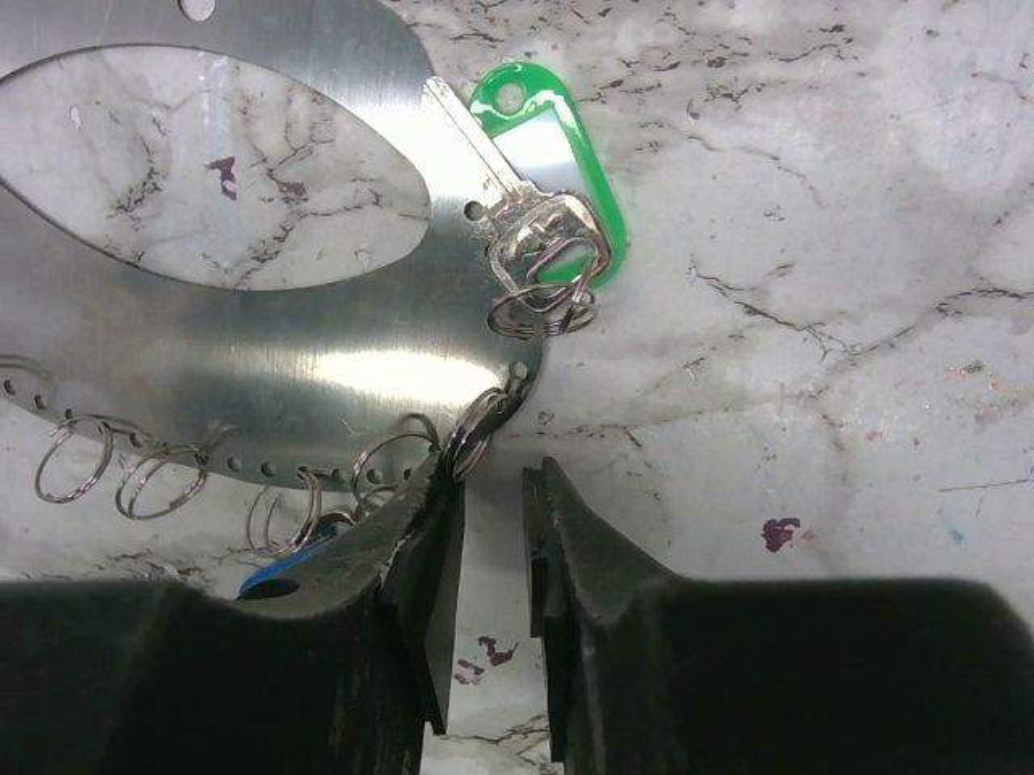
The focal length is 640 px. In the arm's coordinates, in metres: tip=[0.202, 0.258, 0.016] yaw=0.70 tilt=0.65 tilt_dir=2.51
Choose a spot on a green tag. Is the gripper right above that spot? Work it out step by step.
Green tag: at (522, 105)
Spot straight below the gripper: (501, 468)
Offset right in the picture ~ 0.007 m
Offset up in the picture ~ 0.080 m
Picture right, in the arm's axes = (cos(yaw), sin(yaw)) = (cos(0.70), sin(0.70)) = (0.765, 0.644)
Picture up, in the arm's axes = (-sin(yaw), cos(yaw)) = (-0.644, 0.765)
Move = offset right * picture right + offset up * picture up = 0.007 * (0.765, 0.644) + 0.080 * (-0.644, 0.765) = (-0.046, 0.066) m
New position = tip + move = (0.202, 0.258) + (-0.046, 0.066) = (0.156, 0.324) m
Distance to move = sqrt((-0.046)**2 + 0.066**2) = 0.080 m
Lined up (within 0.02 m)? 0.080 >= 0.02, so no
